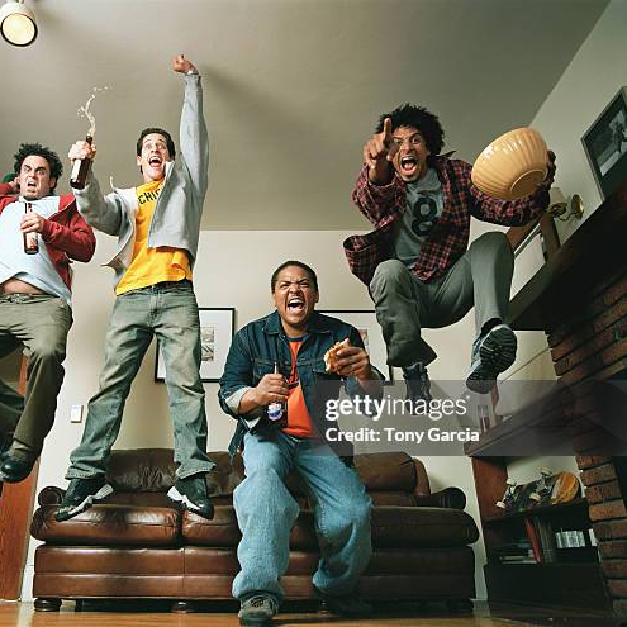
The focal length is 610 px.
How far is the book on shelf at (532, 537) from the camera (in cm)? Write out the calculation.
Edges: (527, 516), (540, 563)
Real size ≈ 23.0 cm
Apparent size = √((540 - 527)² + (563 - 516)²) = 49 px
Distance = focal length × real size / apparent size = 610 × 23.0 / 49 = 286.3 cm
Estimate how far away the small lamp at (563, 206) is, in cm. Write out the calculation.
Edges: (547, 211), (584, 211)
Real size ≈ 17.7 cm
Apparent size = 584 - 547 = 37 px
Distance = focal length × real size / apparent size = 610 × 17.7 / 37 = 291.8 cm
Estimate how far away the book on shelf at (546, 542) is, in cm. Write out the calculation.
Edges: (541, 517), (550, 562)
Real size ≈ 21.4 cm
Apparent size = √((550 - 541)² + (562 - 517)²) = 46 px
Distance = focal length × real size / apparent size = 610 × 21.4 / 46 = 283.8 cm
